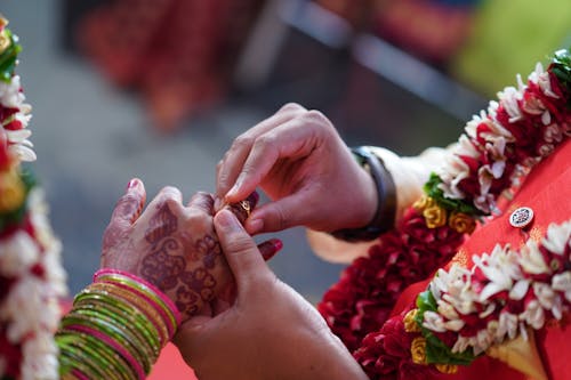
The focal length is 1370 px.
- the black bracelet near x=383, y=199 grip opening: 0.068 m
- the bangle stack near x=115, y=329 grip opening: 0.067 m
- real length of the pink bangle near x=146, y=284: 0.062 m
